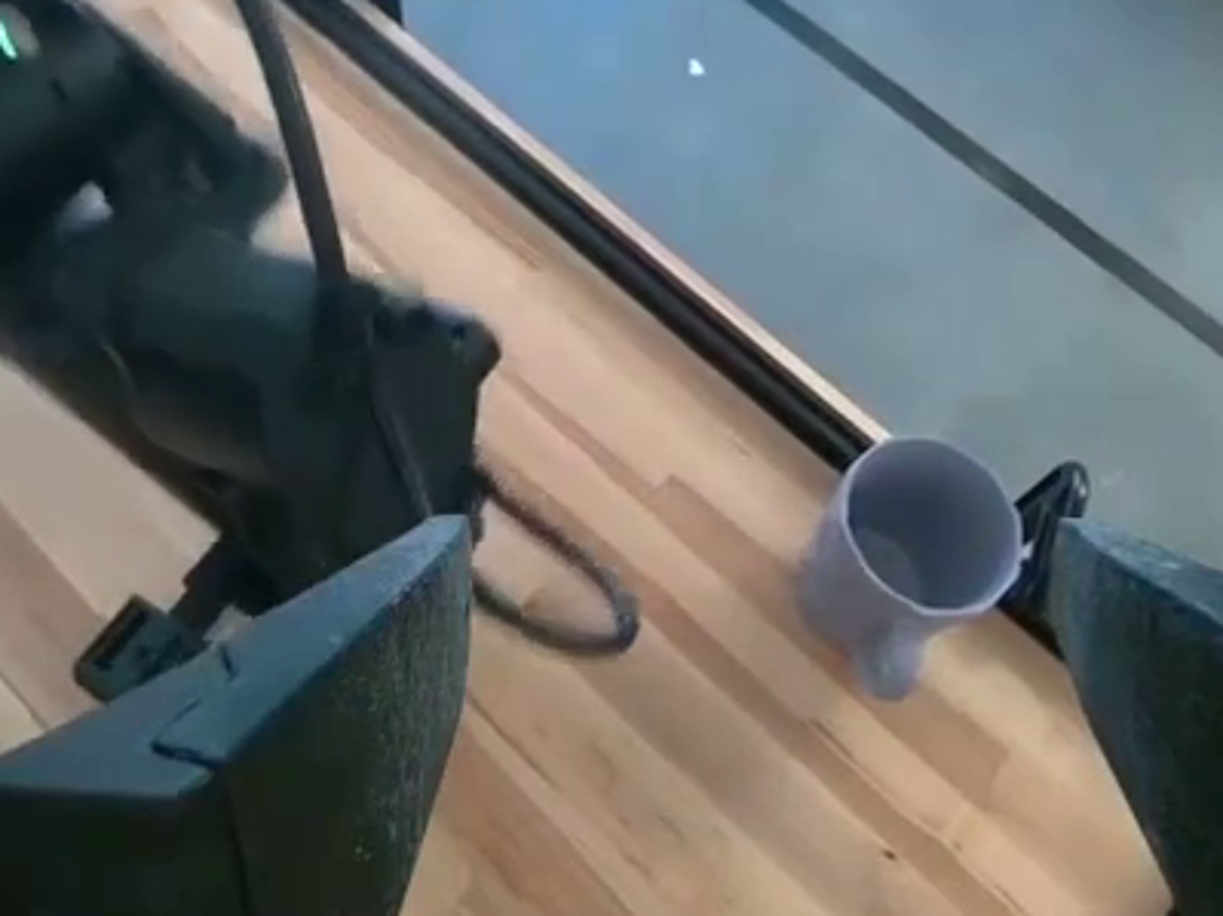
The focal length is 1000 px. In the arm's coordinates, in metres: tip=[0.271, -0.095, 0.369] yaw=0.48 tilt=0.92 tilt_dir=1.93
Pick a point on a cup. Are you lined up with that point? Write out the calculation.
Cup: at (918, 546)
Going straight down, the gripper lands at: (569, 887)
Error right in the picture ≈ 0.164 m
Error up in the picture ≈ 0.155 m
Picture right, in the arm's axes = (cos(yaw), sin(yaw)) = (cos(0.48), sin(0.48)) = (0.887, 0.462)
Picture up, in the arm's axes = (-sin(yaw), cos(yaw)) = (-0.462, 0.887)
Move = error right × picture right + error up × picture up = 0.164 × (0.887, 0.462) + 0.155 × (-0.462, 0.887) = (0.074, 0.213) m
New position = tip + move = (0.271, -0.095) + (0.074, 0.213) = (0.345, 0.118) m
Distance to move = √(0.074² + 0.213²) = 0.225 m
Lined up (within 0.02 m)? 0.225 ≥ 0.02, so no
